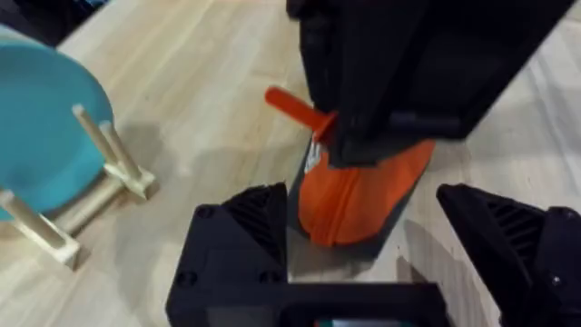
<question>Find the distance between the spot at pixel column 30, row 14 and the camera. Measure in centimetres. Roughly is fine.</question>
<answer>around 197 centimetres</answer>
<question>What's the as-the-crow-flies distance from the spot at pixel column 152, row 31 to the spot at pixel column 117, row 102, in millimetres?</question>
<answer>around 128 millimetres</answer>
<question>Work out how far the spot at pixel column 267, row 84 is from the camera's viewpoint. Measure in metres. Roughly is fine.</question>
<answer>around 0.35 metres</answer>
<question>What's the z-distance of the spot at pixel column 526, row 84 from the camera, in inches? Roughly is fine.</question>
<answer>around 15 inches</answer>
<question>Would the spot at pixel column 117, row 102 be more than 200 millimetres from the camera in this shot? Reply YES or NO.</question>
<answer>YES</answer>
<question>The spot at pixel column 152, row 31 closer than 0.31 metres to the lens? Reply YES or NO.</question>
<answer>NO</answer>
